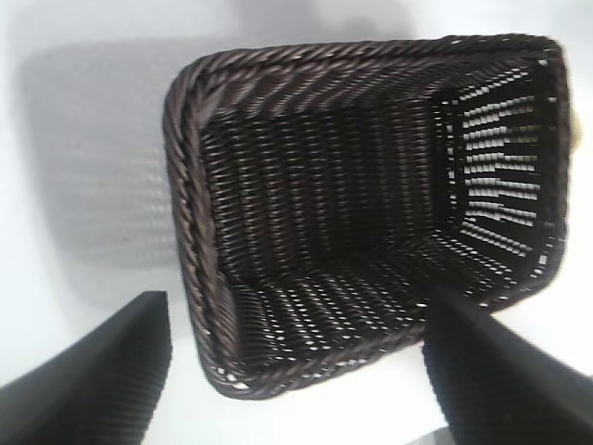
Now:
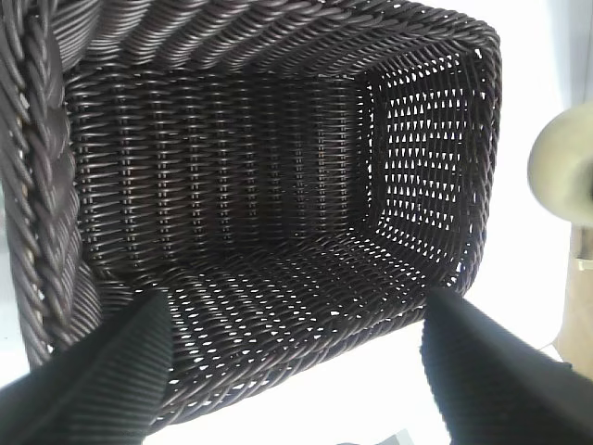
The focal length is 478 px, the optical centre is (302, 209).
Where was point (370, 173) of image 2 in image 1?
[451, 179]
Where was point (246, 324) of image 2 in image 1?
[345, 316]
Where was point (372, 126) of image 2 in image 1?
[449, 136]
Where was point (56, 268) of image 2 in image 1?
[209, 276]
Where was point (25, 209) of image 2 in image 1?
[188, 238]
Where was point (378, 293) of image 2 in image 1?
[463, 287]
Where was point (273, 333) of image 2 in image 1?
[368, 322]
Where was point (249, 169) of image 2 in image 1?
[341, 188]
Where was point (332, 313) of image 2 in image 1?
[419, 305]
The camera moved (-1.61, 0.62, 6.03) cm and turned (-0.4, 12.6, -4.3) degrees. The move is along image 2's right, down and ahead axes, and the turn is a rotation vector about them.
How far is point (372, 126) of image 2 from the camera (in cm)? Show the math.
Match in image 1: (449, 136)
Lens distortion: small
With the camera's turn undone = (449, 136) rotated by (0.4, -12.6, 4.3) degrees = (345, 143)
Disparity in x = 345 - 372 = -27 px
Pixels from centre = 345 - 302 = 43 px
Depth = (focal length · move right - pixels from centre · move ahead) / disparity = (478 · (-1.61) - 43 · 6.03) / (-27) = (-769.58 - 259.29) / (-27) = -1028.87 / (-27) = 38.1 cm
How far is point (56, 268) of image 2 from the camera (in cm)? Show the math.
Match in image 1: (209, 276)
Lens distortion: small
With the camera's turn undone = (209, 276) rotated by (0.4, -12.6, 4.3) degrees = (88, 266)
Disparity in x = 88 - 56 = 32 px
Pixels from centre = 88 - 302 = -214 px
Depth = (focal length · move right - pixels from centre · move ahead) / disparity = (478 · (-1.61) - (-214) · 6.03) / 32 = (-769.58 - (-1290.42)) / 32 = 520.84 / 32 = 16.3 cm
